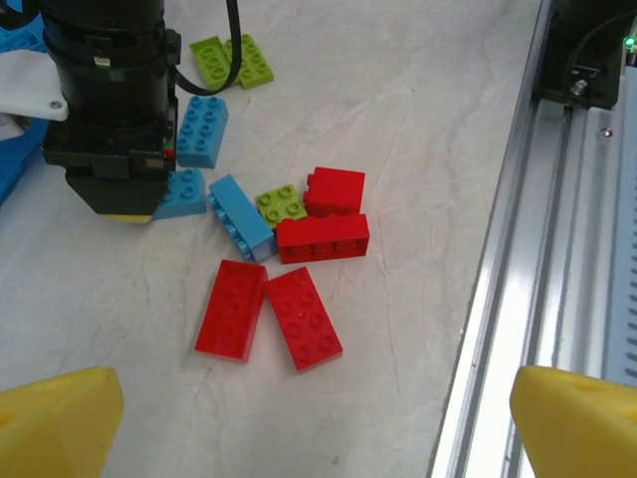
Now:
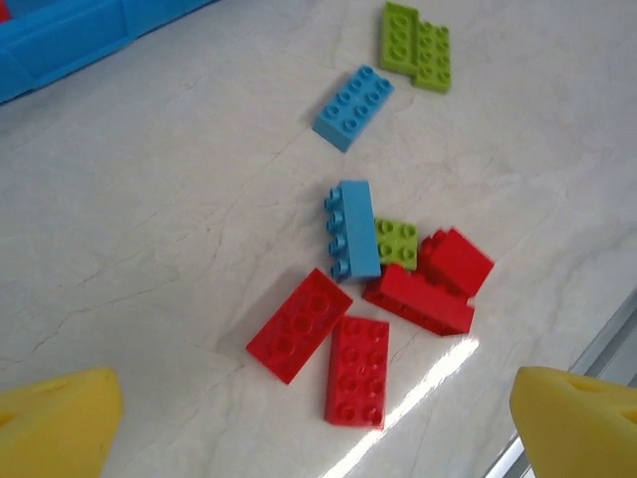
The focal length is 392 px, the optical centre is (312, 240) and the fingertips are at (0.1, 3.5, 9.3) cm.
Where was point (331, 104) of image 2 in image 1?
[179, 138]
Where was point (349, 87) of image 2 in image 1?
[187, 118]
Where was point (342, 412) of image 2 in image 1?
[301, 356]
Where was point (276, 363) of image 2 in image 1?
[226, 348]
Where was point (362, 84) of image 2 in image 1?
[196, 110]
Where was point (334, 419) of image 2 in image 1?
[301, 367]
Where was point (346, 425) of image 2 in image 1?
[313, 365]
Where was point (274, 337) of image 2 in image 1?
[215, 329]
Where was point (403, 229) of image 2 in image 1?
[280, 192]
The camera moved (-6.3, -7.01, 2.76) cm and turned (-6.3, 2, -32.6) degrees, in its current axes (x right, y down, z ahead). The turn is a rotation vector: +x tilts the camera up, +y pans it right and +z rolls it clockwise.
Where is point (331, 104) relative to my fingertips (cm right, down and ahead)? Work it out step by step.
Same point in image 1: (179, 138)
Lens distortion: small
Without the rotation = (179, 138) rotated by (6.3, -2, 32.6) degrees = (251, 28)
Disparity in x = 251 - 331 = -80 px
Pixels from centre = 251 - 312 = -61 px
Depth = (focal length * move right - pixels from centre * move ahead) / disparity = (392 * (-6.3) - (-61) * 2.76) / (-80) = (-2469.6 - (-168.36)) / (-80) = -2301.24 / (-80) = 28.8 cm
Right of the camera = (x - centre x) * depth / focal length = (331 - 312) * 28.8 / 392 = 1.4 cm
Down from the camera = (y - centre y) * depth / focal length = (104 - 240) * 28.8 / 392 = -10.0 cm
Offset = (right, down, depth) - fingertips = (1.4, -10.0, 28.8) - (0.1, 3.5, 9.3) = (1.3, -13.5, 19.5) cm
Between the fingers? no
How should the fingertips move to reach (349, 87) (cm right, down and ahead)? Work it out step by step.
Same point in image 1: (187, 118)
Lens distortion: small
Without the rotation = (187, 118) rotated by (6.3, -2, 32.6) degrees = (269, 14)
Disparity in x = 269 - 349 = -80 px
Pixels from centre = 269 - 312 = -43 px
Depth = (focal length * move right - pixels from centre * move ahead) / disparity = (392 * (-6.3) - (-43) * 2.76) / (-80) = (-2469.6 - (-118.68)) / (-80) = -2350.92 / (-80) = 29.4 cm
Right of the camera = (x - centre x) * depth / focal length = (349 - 312) * 29.4 / 392 = 2.8 cm
Down from the camera = (y - centre y) * depth / focal length = (87 - 240) * 29.4 / 392 = -11.5 cm
Offset = (right, down, depth) - fingertips = (2.8, -11.5, 29.4) - (0.1, 3.5, 9.3) = (2.7, -15.0, 20.1) cm
Between the fingers? no
